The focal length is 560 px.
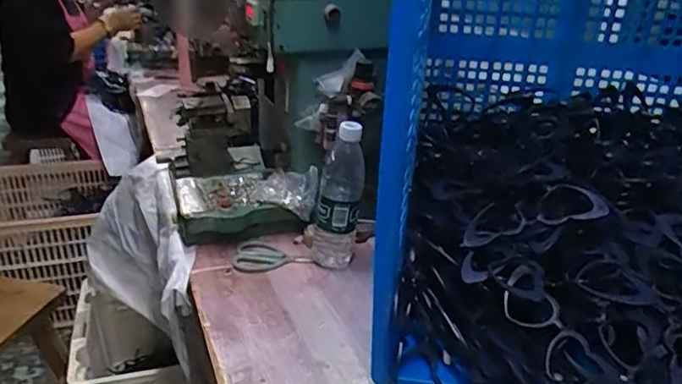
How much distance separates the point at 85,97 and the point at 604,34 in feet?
5.730

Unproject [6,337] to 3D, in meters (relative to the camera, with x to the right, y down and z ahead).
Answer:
(-0.629, 0.273, 1.049)

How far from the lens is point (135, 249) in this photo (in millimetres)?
1267

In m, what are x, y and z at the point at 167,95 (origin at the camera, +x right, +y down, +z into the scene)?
(-0.514, -0.287, 1.649)

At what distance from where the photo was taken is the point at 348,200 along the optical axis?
0.867 meters

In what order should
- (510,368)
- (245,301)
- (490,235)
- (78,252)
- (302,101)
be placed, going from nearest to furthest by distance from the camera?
(510,368) < (490,235) < (245,301) < (302,101) < (78,252)

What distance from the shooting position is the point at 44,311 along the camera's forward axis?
1145 millimetres

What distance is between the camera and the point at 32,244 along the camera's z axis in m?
1.659

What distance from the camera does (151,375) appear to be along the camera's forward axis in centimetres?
122.8

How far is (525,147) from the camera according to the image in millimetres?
691

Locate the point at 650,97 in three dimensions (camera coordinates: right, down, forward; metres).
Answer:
(0.472, -0.144, 0.851)

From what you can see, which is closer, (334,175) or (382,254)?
(382,254)

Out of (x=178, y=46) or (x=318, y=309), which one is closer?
(x=318, y=309)

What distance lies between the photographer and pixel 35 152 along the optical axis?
1979 mm

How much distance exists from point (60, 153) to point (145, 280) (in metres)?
0.992

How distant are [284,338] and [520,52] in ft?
1.834

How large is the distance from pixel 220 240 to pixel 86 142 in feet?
4.304

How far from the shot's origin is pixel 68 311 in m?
1.777

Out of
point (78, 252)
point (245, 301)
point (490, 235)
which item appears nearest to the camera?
point (490, 235)

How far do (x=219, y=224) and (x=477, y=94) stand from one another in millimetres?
464

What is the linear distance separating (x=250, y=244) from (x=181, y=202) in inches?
5.23

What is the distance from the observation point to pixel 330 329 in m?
0.758
